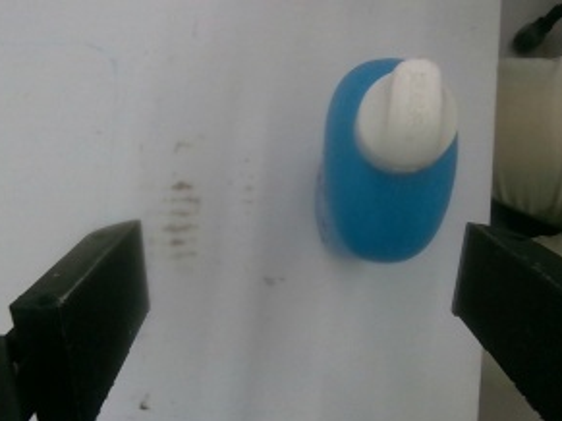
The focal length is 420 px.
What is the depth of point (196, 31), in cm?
34.1
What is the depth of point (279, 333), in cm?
32.6
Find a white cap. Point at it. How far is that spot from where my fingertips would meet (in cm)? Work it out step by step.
Where the fingertips would meet: pixel (294, 259), depth ≈ 11.4 cm
White cap: pixel (408, 112), depth ≈ 13.3 cm
Forward = object depth - fingertip depth = 13.3 - 11.4 = 1.9 cm
Right of the fingertips ≈ 3.8 cm
Down from the fingertips ≈ -4.5 cm
Total distance = √(forward² + right² + down²) = √(1.9² + 3.8² + (-4.5)²) = 6.2 cm
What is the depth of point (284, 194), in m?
0.329
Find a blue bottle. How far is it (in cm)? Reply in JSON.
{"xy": [391, 130], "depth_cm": 13.6}
